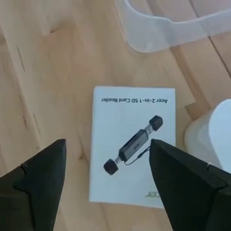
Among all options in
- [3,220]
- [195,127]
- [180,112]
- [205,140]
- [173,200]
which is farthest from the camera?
[180,112]

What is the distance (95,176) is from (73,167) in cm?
3.1

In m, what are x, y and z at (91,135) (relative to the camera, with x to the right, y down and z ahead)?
(-0.027, 0.021, 0.228)

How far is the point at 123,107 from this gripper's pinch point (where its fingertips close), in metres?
0.113

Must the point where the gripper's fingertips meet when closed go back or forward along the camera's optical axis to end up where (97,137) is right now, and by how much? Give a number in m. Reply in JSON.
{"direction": "forward", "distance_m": 0.104}

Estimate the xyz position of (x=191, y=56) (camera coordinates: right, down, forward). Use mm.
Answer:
(84, -66, 243)

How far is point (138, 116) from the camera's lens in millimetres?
218

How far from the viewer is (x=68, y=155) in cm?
22.5

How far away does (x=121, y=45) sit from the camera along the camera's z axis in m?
0.245

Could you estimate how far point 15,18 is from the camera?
0.251m

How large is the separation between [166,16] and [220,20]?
0.059 meters

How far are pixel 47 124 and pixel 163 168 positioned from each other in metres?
0.168

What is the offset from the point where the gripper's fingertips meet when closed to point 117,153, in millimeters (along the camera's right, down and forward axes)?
(4, 20, 102)

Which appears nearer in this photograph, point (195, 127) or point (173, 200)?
point (173, 200)

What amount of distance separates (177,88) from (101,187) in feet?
0.439

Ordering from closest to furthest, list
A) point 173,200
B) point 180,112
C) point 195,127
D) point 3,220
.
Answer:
point 3,220 < point 173,200 < point 195,127 < point 180,112

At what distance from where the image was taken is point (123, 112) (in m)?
0.218

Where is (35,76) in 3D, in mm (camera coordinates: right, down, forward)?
(-95, -46, 239)

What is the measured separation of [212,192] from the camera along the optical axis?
65 millimetres

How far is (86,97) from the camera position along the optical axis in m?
0.235

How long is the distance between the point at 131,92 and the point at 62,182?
0.146 metres

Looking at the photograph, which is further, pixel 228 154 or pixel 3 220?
pixel 228 154

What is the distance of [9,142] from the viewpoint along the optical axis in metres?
0.227

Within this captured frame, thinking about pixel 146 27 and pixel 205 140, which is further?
pixel 146 27

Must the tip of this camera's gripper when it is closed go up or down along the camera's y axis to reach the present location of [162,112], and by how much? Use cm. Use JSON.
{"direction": "up", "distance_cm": 2.2}

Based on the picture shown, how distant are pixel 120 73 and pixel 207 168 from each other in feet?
0.580

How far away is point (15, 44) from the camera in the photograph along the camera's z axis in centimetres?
24.6
